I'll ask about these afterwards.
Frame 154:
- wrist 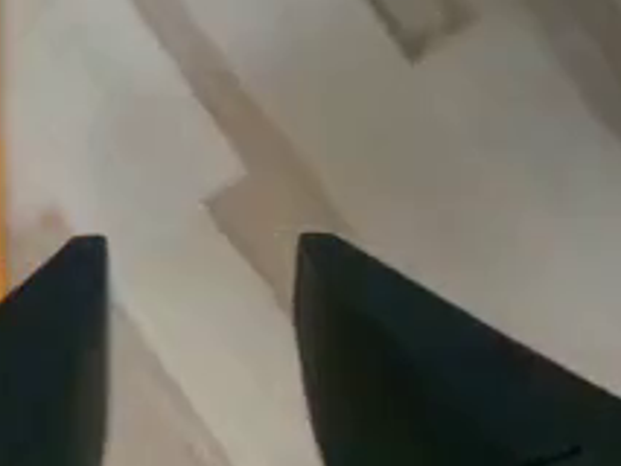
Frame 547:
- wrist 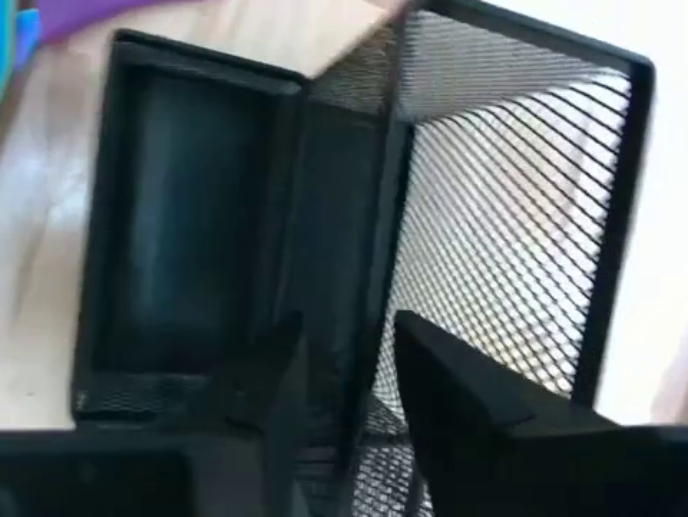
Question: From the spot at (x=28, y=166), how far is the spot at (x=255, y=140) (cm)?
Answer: 7.3 cm or so.

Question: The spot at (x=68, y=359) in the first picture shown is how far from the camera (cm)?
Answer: About 7.2 cm.

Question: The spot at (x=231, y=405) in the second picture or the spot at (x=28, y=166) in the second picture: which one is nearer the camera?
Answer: Going with the spot at (x=231, y=405) in the second picture.

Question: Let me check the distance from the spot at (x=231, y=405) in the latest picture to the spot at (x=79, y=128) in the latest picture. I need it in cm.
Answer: Estimated: 12.4 cm.

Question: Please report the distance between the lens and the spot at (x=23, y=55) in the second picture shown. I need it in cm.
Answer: Roughly 13.0 cm.

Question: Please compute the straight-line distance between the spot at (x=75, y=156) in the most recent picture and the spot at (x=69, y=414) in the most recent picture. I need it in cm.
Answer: Looks like 8.8 cm.

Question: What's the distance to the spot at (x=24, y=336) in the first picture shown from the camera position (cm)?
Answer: Looks like 7.5 cm.

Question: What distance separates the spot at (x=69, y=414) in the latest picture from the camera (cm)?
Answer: Depth: 15.4 cm.

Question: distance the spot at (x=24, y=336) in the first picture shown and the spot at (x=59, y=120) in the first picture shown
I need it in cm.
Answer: approx 15.2 cm

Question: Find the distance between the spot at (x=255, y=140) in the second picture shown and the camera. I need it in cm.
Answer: Maybe 15.8 cm.

